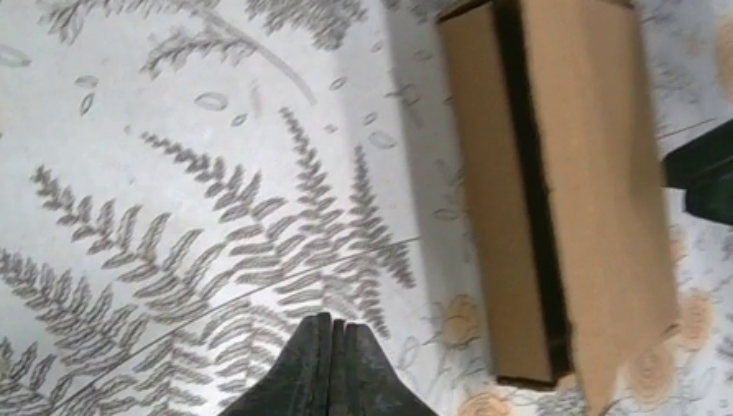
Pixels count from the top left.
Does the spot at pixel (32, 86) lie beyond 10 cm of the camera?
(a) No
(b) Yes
(b) Yes
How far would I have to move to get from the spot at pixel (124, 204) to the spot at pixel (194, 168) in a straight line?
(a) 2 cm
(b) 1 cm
(a) 2 cm
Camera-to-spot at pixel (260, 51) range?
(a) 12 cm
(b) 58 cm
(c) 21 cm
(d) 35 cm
(c) 21 cm
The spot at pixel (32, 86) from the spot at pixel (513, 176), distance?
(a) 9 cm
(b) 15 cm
(b) 15 cm
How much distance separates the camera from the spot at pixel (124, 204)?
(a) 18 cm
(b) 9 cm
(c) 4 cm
(a) 18 cm
